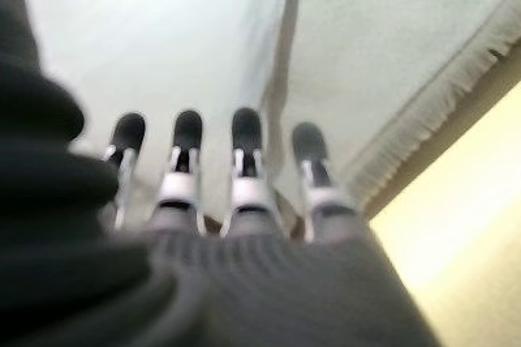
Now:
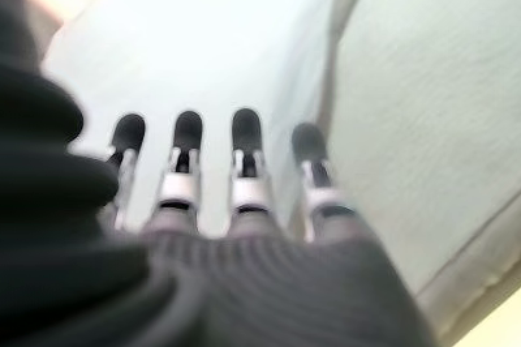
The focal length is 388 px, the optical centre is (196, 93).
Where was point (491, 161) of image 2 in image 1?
[425, 43]
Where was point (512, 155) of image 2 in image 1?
[441, 37]
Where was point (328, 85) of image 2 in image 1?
out of view
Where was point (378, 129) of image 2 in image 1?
[335, 27]
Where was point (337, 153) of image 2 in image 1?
[303, 49]
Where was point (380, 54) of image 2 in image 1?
out of view
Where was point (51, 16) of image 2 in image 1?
out of view
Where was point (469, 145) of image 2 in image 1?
[408, 32]
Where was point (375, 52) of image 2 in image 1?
out of view
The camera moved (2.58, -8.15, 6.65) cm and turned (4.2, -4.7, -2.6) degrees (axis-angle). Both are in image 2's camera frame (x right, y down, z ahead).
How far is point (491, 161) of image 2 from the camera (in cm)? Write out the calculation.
Same point in image 1: (425, 43)
Lens distortion: small
With the camera's turn undone = (425, 43) rotated by (-4.2, 4.7, 2.6) degrees = (470, 81)
Shift in y = 81 - 161 = -80 px
Pixels from centre = 81 - 93 = -12 px
Depth = (focal length * move down - pixels from centre * move ahead) / shift = (388 * (-8.15) - (-12) * 6.65) / (-80) = (-3162.2 - (-79.8)) / (-80) = -3082.4 / (-80) = 38.5 cm
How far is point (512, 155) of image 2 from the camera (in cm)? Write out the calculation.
Same point in image 1: (441, 37)
Lens distortion: small
With the camera's turn undone = (441, 37) rotated by (-4.2, 4.7, 2.6) degrees = (488, 76)
Shift in y = 76 - 155 = -79 px
Pixels from centre = 76 - 93 = -17 px
Depth = (focal length * move down - pixels from centre * move ahead) / shift = (388 * (-8.15) - (-17) * 6.65) / (-79) = (-3162.2 - (-113.05)) / (-79) = -3049.15 / (-79) = 38.6 cm
